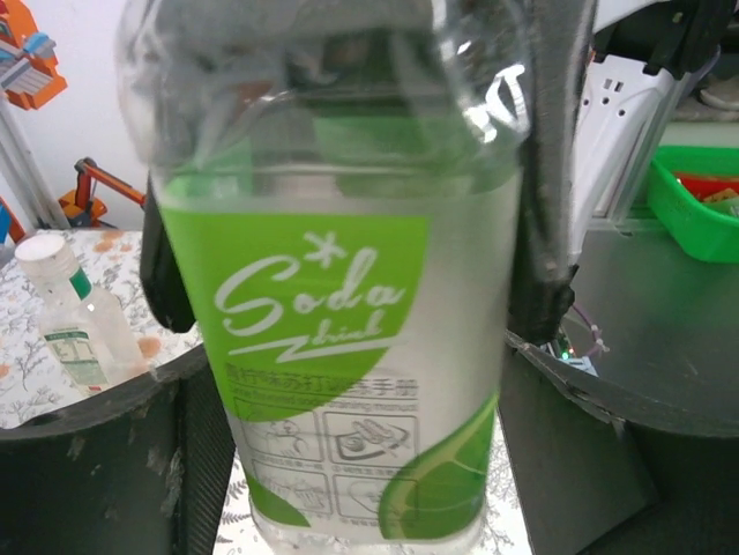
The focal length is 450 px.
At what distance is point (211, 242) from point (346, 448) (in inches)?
1.64

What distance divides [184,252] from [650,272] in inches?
30.69

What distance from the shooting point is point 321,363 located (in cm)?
6.8

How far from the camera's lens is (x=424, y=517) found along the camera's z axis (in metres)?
0.086

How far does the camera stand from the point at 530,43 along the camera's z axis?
7.4 centimetres

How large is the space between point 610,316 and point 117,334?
612mm

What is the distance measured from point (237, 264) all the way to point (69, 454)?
0.127 feet

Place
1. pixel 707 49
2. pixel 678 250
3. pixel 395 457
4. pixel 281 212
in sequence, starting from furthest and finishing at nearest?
pixel 678 250, pixel 707 49, pixel 395 457, pixel 281 212

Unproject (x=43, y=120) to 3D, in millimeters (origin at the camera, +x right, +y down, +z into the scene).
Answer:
(-514, -251, 714)

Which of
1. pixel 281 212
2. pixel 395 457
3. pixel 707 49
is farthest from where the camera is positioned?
pixel 707 49

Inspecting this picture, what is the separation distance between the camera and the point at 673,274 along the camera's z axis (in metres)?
0.686

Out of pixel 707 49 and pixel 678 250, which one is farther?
pixel 678 250

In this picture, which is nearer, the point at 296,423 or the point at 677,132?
the point at 296,423

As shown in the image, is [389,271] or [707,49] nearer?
[389,271]

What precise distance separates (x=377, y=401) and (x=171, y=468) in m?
0.054

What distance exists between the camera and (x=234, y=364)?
2.85 inches

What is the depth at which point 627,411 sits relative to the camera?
0.263 ft

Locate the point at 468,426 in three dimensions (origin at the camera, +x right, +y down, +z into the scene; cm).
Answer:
(1.8, 2.5, 7.8)

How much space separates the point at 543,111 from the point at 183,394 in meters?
0.090

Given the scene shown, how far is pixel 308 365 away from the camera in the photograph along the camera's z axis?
69 mm

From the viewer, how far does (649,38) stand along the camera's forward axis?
0.377 metres

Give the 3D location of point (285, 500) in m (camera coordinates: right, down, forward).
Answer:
(-0.016, 0.044, 0.089)

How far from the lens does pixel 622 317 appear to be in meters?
0.616
